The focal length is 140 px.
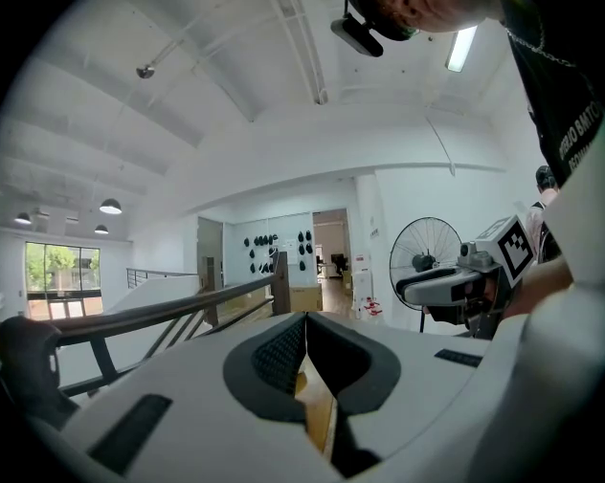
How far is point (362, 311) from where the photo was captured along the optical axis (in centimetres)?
183.8

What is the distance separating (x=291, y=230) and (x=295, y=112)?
8.514 ft

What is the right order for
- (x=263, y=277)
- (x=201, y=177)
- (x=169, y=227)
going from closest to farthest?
(x=263, y=277) → (x=201, y=177) → (x=169, y=227)

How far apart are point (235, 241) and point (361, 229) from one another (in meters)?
3.567

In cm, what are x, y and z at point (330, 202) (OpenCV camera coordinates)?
(70.9, -99.0, 352.3)

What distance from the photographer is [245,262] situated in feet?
13.124

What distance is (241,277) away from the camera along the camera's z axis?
156.66 inches

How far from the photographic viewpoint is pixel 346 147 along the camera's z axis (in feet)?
4.981

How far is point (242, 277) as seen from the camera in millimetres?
3971

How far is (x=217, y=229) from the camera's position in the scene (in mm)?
3718

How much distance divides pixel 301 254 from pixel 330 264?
3101mm

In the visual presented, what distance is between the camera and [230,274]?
3.901 metres

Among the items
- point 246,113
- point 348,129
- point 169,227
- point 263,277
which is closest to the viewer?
point 263,277

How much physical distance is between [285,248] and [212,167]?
2455mm

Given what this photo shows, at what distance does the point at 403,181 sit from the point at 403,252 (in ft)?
2.976

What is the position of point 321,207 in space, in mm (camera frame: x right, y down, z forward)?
(472, -875, 3577)

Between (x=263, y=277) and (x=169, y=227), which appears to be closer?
(x=263, y=277)

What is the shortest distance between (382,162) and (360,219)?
1.942 meters

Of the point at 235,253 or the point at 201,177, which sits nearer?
the point at 201,177

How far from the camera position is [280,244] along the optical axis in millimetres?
3783

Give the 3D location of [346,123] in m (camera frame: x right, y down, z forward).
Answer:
(0.568, -1.548, 1.543)

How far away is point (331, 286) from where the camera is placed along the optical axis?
5166mm

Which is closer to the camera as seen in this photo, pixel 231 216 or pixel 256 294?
pixel 256 294
